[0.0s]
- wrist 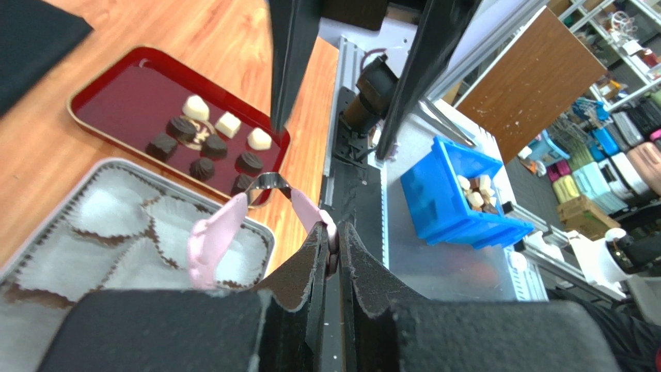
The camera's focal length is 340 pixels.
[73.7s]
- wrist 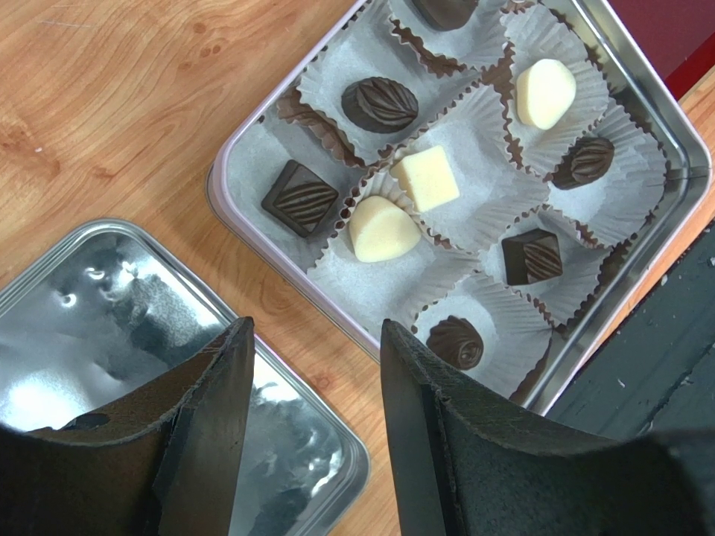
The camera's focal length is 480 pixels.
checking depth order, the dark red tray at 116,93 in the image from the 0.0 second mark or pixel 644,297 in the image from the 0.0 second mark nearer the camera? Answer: the dark red tray at 116,93 in the image from the 0.0 second mark
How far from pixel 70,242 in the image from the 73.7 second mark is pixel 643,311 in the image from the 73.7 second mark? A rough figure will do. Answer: 13 inches
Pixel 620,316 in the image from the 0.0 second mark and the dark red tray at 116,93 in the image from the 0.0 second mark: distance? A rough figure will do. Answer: 50 inches
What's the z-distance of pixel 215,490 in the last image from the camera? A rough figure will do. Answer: 4 inches
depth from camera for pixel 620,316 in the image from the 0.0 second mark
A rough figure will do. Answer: 36 inches
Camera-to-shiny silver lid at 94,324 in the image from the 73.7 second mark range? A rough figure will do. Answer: 8 inches
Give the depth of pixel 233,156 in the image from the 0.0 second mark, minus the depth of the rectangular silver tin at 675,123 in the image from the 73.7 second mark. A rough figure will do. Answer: 8 inches
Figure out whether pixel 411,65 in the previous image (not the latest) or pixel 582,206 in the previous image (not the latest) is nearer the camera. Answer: pixel 411,65 in the previous image (not the latest)
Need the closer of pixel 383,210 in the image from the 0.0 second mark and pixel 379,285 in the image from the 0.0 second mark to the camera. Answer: pixel 379,285 in the image from the 0.0 second mark
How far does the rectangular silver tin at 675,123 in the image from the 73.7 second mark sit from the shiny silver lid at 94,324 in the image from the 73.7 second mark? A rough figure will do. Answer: 12 inches
